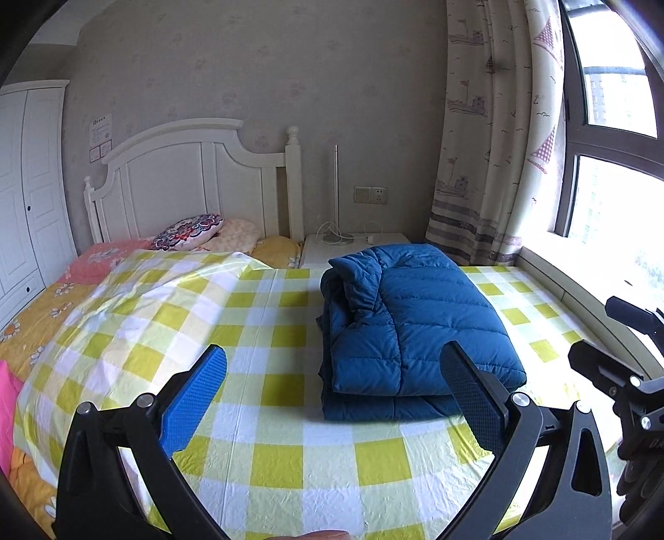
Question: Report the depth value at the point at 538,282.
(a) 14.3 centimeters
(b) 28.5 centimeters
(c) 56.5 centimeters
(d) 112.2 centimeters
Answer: c

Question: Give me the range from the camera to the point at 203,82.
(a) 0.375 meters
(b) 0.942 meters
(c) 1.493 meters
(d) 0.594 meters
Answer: b

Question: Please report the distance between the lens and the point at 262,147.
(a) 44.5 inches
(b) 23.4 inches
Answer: a

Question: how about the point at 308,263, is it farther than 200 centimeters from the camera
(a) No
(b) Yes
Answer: a

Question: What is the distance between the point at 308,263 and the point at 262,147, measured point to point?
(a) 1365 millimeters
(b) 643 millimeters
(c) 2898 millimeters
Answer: b

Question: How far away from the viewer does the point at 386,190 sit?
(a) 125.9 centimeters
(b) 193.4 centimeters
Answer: a

